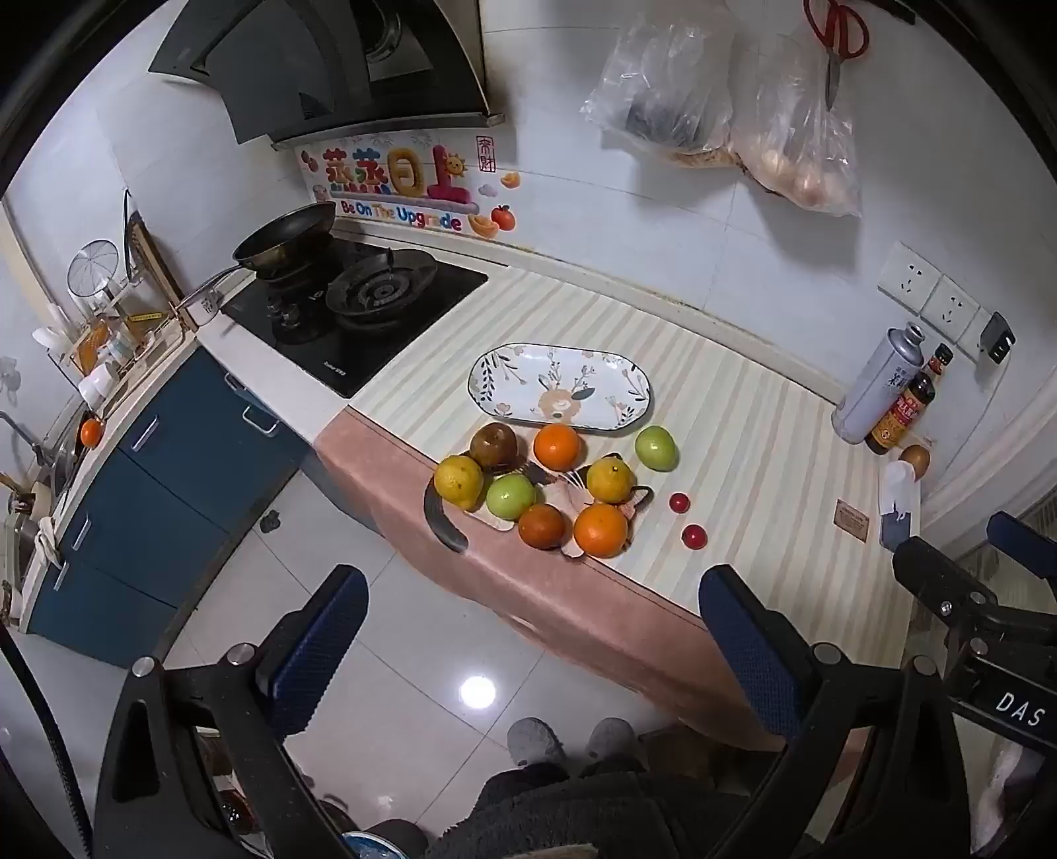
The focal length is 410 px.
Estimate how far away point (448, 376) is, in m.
0.658
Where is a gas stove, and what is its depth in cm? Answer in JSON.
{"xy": [357, 311], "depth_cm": 69.6}
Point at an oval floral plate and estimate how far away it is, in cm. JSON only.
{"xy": [559, 390], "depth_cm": 62.2}
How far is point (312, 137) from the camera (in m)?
0.670
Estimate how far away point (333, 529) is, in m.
1.340
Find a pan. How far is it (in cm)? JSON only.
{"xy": [291, 242], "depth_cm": 75.4}
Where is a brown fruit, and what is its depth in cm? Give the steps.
Pixel: (494, 445)
Edges: (468, 451), (518, 443)
Span in the image = sqrt((518 - 468)**2 + (451 - 443)**2) = 51 px
Real span ~ 6.6 cm
Depth = focal length * real span / span in the image = 410 * 6.6 / 51 = 53.1 cm
